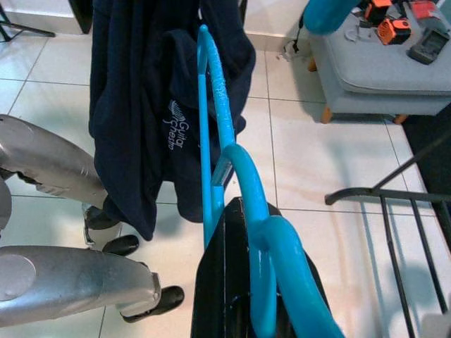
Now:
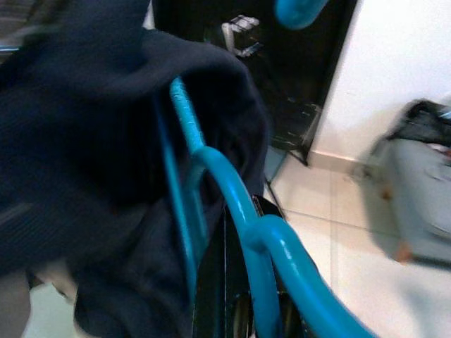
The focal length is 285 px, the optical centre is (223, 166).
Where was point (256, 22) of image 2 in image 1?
out of view
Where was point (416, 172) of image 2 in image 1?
[337, 37]
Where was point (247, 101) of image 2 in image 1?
moved
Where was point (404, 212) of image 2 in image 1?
[327, 78]
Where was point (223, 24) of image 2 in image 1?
out of view
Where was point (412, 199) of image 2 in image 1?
[333, 64]
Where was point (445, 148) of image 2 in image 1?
[361, 11]
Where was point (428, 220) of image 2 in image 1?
[345, 80]
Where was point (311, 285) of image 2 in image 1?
on the gripper
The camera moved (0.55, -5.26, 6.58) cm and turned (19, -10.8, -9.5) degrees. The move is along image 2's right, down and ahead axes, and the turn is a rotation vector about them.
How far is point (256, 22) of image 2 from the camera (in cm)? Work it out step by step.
Same point in image 1: out of view, so can't triangulate
Estimated depth ≈ 100.8 cm
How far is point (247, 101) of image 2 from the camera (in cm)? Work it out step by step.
Same point in image 1: it moved, so can't triangulate
Estimated depth ≈ 13.5 cm
